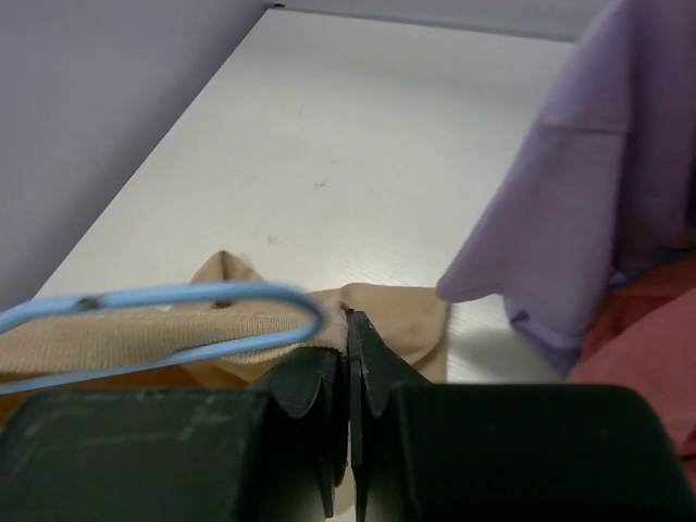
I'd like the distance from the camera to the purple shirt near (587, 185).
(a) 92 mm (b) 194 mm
(b)
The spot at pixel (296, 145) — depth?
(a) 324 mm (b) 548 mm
(b)
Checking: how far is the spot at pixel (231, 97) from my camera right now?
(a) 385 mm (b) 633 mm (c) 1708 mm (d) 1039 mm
(b)
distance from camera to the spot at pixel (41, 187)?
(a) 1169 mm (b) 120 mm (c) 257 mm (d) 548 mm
(d)
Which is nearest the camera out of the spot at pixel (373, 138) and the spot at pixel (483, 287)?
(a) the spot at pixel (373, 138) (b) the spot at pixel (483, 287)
(b)
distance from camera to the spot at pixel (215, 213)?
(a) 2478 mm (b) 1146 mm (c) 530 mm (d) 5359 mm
(c)
